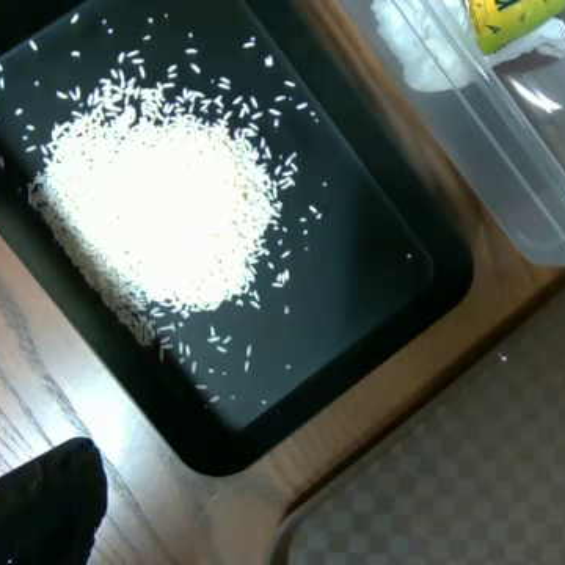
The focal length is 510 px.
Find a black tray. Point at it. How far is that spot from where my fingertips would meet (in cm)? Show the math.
Where the fingertips would meet: pixel (333, 463), depth ≈ 9.5 cm
Black tray: pixel (383, 272), depth ≈ 30.8 cm
Ahead = object depth − fingertip depth = 30.8 − 9.5 = 21.3 cm
Right of the fingertips ≈ 2.8 cm
Down from the fingertips ≈ -4.0 cm
Total distance = √(ahead² + right² + down²) = √(21.3² + 2.8² + (-4.0)²) = 21.9 cm
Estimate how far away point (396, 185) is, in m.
0.305
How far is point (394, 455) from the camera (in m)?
0.309
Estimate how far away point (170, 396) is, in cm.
28.9
